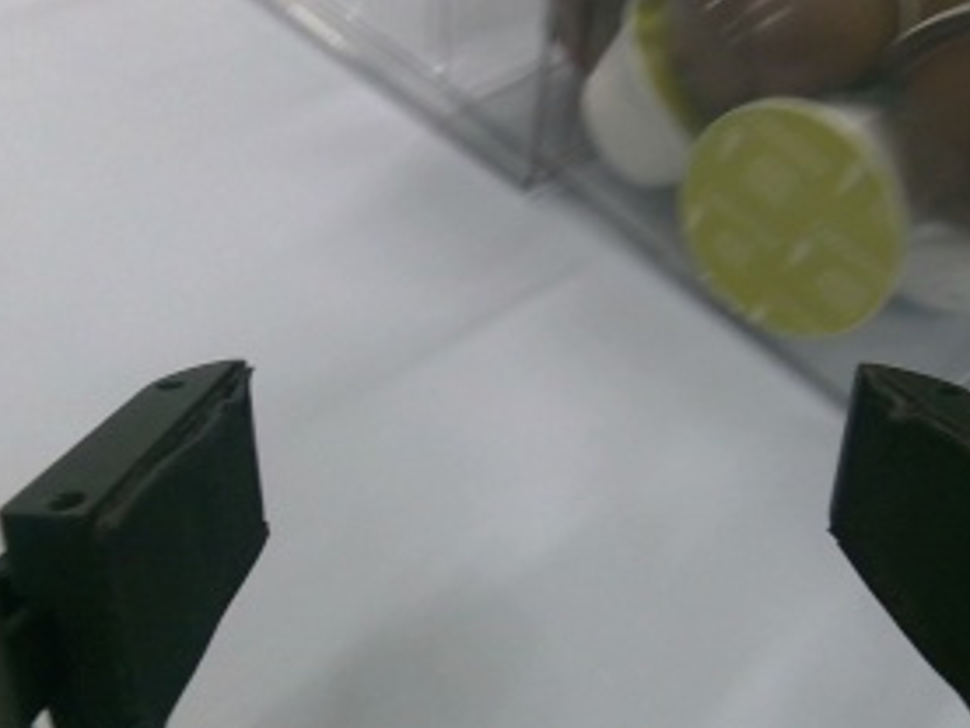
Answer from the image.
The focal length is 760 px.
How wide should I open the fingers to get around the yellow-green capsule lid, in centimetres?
The yellow-green capsule lid is approximately 5.0 centimeters in width.
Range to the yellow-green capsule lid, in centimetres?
The distance from the camera to the yellow-green capsule lid comes out to 16.0 centimeters.
